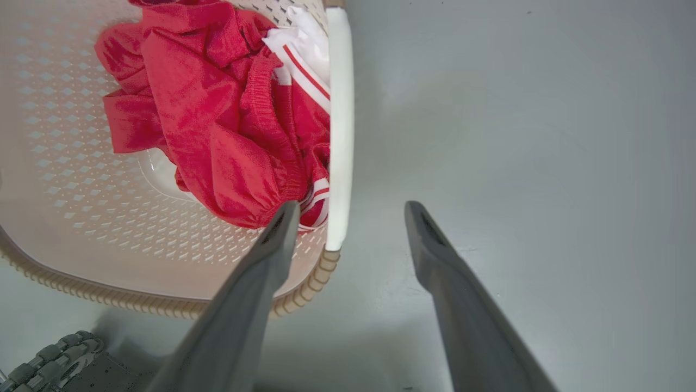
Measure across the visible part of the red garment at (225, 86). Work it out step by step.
Real size ≈ 17.3 cm
Endpoints: (177, 166), (268, 19)
Size in pixels = √((268 - 177)² + (166 - 19)²) = 173 px
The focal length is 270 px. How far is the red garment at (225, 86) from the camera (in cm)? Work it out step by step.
Depth = focal length · real size / size in pixels = 270 · 17.3 / 173 = 27.0 cm
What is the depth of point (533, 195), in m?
0.300
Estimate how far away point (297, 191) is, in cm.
26.1
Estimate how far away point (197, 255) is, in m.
0.253
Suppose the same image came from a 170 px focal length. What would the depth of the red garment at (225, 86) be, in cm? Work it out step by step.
Depth = focal length · real size / size in pixels = 170 · 17.3 / 173 = 17.0 cm
